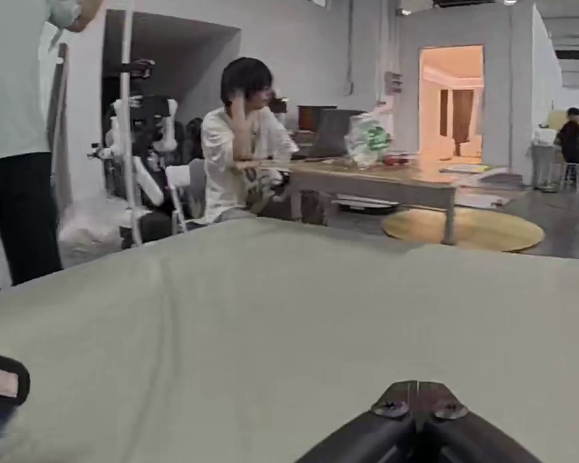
Q: Estimate how far from the lens pixel (574, 123) is. I need it in feet.
A: 14 feet
Q: Estimate how far from the lens pixel (505, 53) is. I need it in feet.
A: 16 feet
Q: Estimate how far from the lens pixel (90, 111) is. I need it in feet.
A: 12 feet
Q: Estimate how far from the lens pixel (511, 280) is. I need it in feet.
A: 2 feet
Q: Estimate how far from the lens pixel (415, 197) is. I need it in feet.
A: 4 feet
Q: Estimate how far from the lens pixel (360, 41) is. I need it in feet.
A: 19 feet
Q: Measure how far pixel (574, 123) and pixel (360, 41) are from each other. I need it in feet.
A: 12 feet
Q: Based on this photo, what's the distance between pixel (505, 53) and pixel (90, 111)? I need it in feet.
A: 19 feet
